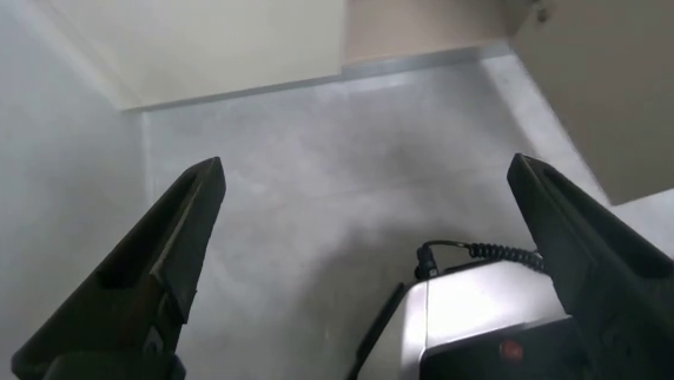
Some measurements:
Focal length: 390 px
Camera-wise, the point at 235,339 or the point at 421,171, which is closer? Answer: It's the point at 235,339.
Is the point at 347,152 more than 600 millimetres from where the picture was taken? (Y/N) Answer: Y
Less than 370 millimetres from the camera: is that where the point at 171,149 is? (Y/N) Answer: N
